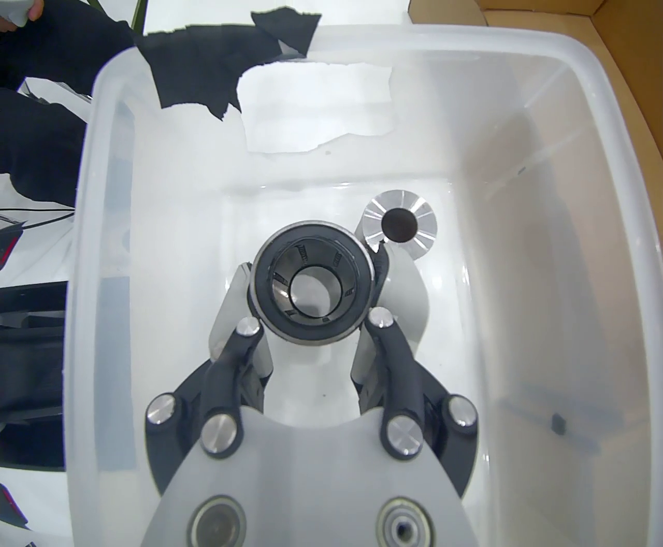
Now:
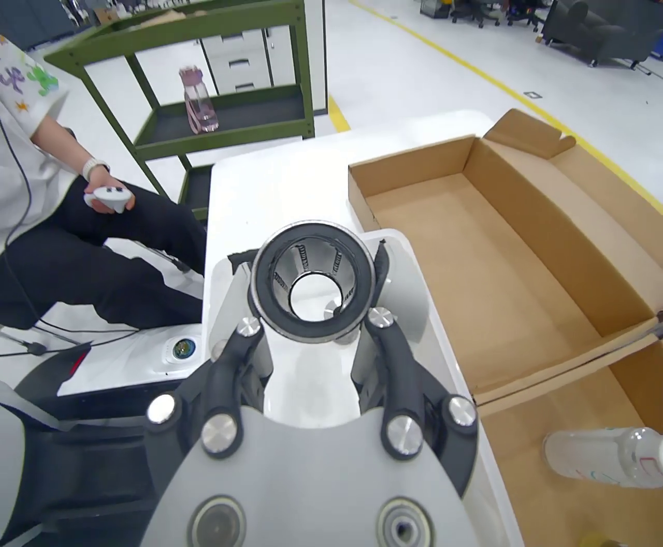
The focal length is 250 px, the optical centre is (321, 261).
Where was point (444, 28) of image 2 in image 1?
out of view
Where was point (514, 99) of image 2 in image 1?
out of view
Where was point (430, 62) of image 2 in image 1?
out of view
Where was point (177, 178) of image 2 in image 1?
[126, 3]
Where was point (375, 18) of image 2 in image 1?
out of view
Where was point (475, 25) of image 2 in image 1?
out of view
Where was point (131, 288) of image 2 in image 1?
[49, 150]
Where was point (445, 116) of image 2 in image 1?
out of view
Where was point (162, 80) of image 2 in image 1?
out of view
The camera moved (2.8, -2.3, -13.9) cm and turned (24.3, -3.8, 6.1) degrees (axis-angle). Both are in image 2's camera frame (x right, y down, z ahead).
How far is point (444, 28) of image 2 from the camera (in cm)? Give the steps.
In image 1: out of view, so can't triangulate
Estimated depth ~ 270.3 cm
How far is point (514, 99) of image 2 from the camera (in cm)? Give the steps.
In image 1: out of view, so can't triangulate
Estimated depth ~ 166.0 cm
